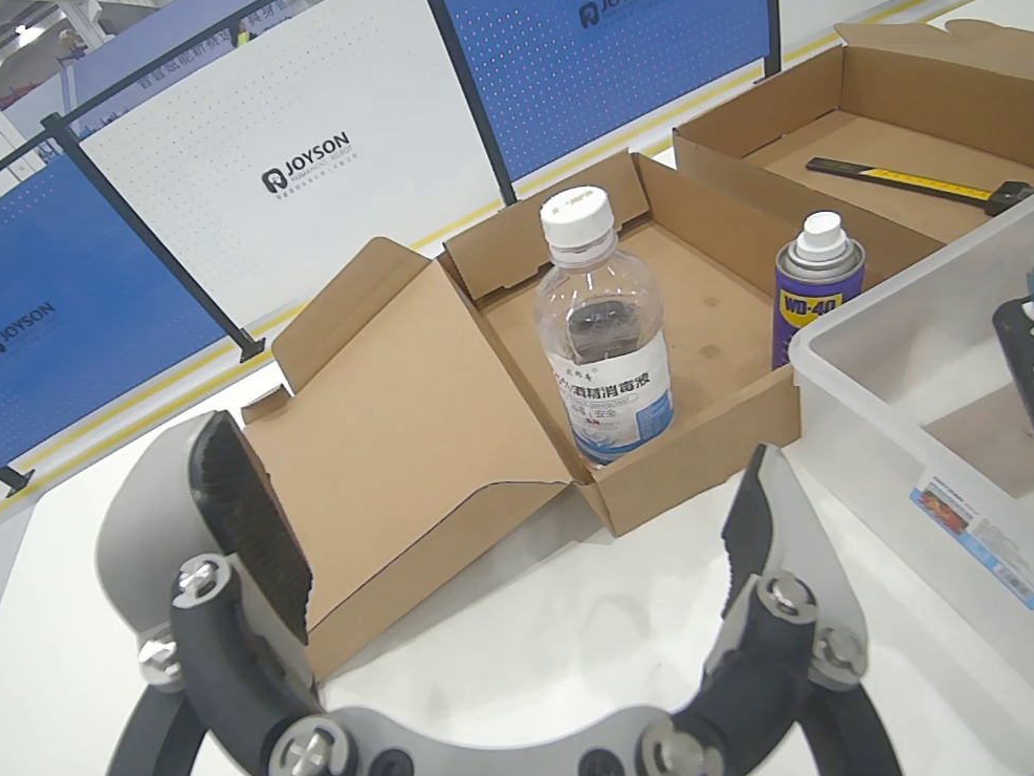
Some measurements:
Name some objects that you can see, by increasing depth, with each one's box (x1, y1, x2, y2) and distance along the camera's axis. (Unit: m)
1. clear plastic bottle: [535, 187, 673, 465]; 0.233 m
2. blue spray can: [772, 211, 865, 369]; 0.260 m
3. open cardboard box: [245, 154, 799, 676]; 0.365 m

